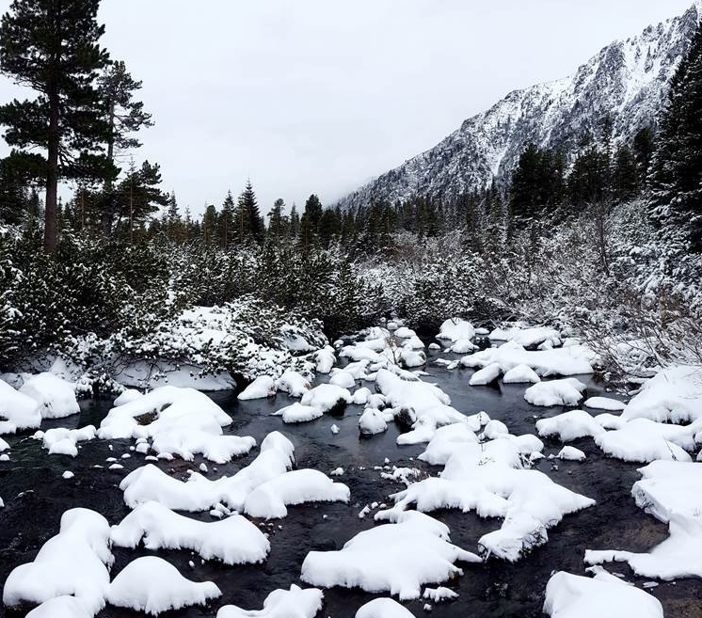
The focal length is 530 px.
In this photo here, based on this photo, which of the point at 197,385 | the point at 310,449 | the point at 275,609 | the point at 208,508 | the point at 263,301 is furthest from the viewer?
the point at 263,301

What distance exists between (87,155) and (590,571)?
72.3 ft

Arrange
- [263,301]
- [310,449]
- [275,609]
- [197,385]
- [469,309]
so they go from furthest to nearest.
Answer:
[469,309], [263,301], [197,385], [310,449], [275,609]

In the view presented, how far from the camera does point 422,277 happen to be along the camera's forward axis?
116 ft

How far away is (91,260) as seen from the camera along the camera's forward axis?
2065 cm

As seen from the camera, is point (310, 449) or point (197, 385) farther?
point (197, 385)

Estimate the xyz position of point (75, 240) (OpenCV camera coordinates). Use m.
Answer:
(-13.06, -3.28, 24.53)

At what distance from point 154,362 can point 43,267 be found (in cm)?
522

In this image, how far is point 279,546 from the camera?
29.8 ft

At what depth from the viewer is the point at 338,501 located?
35.4ft

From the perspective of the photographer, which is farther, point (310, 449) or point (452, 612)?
point (310, 449)

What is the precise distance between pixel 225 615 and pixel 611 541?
6.21 meters

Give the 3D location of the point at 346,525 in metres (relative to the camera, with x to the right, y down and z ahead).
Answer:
(-0.09, 3.91, 9.84)

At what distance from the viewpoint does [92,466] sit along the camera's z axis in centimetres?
1195

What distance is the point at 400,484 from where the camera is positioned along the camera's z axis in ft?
37.7

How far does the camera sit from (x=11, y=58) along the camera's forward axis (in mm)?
19586

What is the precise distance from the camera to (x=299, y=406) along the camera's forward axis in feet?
53.9

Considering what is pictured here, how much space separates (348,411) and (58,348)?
1007 cm

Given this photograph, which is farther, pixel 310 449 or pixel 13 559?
pixel 310 449

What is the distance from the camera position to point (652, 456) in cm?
1202

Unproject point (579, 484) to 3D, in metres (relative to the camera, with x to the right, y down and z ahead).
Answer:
(4.68, 3.59, 11.17)

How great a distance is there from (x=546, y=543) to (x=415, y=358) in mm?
14514

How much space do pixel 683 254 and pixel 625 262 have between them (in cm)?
681
